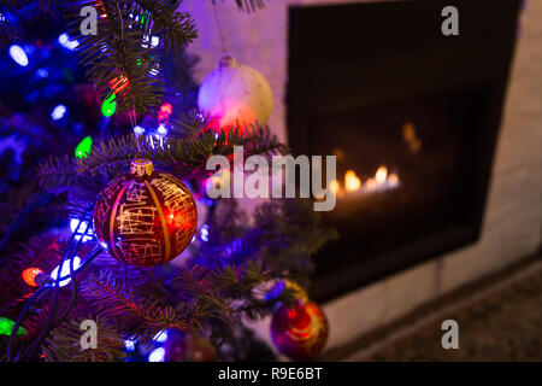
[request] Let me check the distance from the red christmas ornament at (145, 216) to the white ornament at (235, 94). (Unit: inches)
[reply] About 5.7 in
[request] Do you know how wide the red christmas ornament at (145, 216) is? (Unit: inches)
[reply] About 2.9 in
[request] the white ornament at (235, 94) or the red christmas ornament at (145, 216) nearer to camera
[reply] The red christmas ornament
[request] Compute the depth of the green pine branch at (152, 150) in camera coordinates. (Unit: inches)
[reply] About 19.4 in
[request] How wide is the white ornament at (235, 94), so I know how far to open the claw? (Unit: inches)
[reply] About 2.5 in
